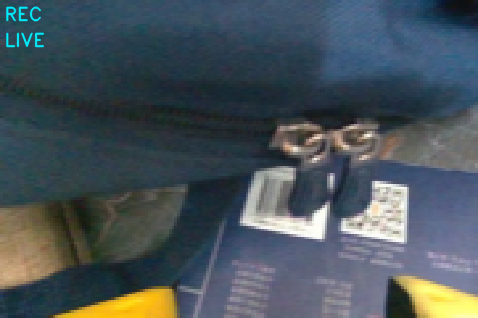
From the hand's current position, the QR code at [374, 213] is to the right.
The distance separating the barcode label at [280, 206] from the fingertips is 6.3 cm.
